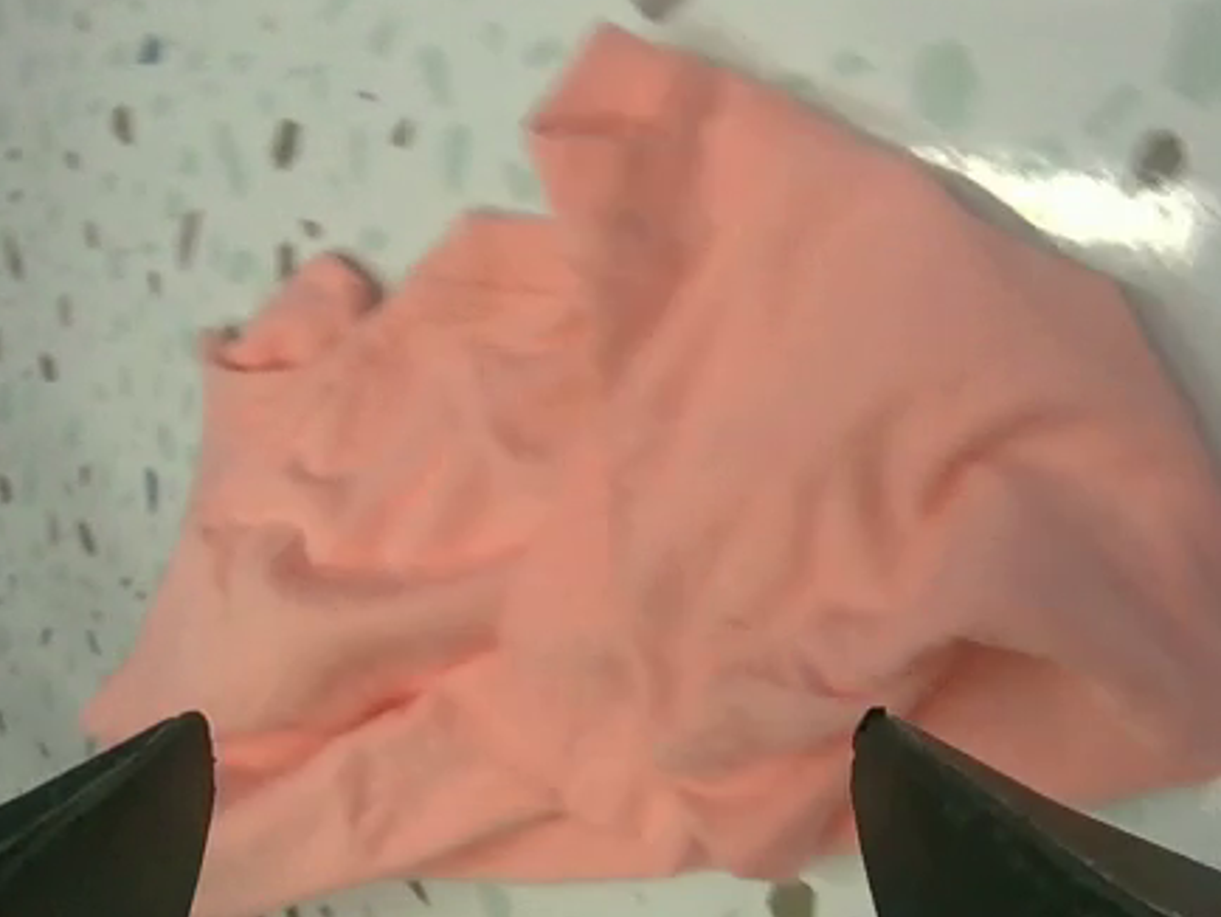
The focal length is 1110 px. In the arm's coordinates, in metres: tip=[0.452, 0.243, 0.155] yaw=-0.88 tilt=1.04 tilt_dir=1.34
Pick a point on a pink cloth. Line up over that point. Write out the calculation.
Pink cloth: pixel (721, 457)
Where the gripper would land: (866, 660)
Error right in the image ≈ -0.039 m
Error up in the image ≈ 0.039 m
Image right, in the arm's axes = (cos(yaw), sin(yaw)) = (cos(-0.88), sin(-0.88)) = (0.637, -0.771)
Image up, in the arm's axes = (-sin(yaw), cos(yaw)) = (0.771, 0.637)
Move = error right * image right + error up * image up = -0.039 * (0.637, -0.771) + 0.039 * (0.771, 0.637) = (0.005, 0.055) m
Goal = tip + move = (0.452, 0.243) + (0.005, 0.055) = (0.457, 0.298) m
Length of the move = sqrt(0.005^2 + 0.055^2) = 0.055 m
Lined up to begin with (within 0.02 m)? 0.055 >= 0.02, so no
